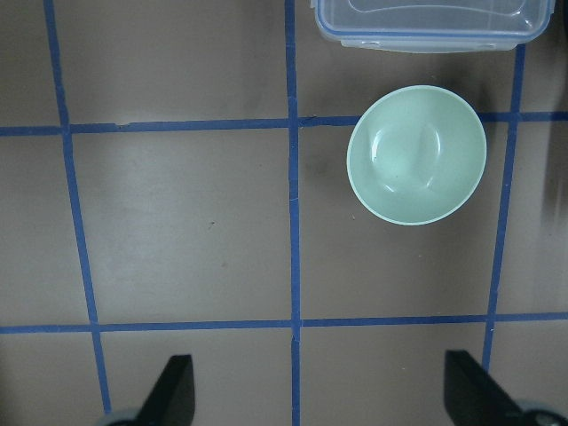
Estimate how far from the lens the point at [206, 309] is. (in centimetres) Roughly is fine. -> 50 cm.
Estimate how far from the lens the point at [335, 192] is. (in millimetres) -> 465 mm.
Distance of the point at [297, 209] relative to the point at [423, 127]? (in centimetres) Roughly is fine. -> 16 cm.
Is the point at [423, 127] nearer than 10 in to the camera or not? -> No.
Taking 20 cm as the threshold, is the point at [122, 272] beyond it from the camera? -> Yes.
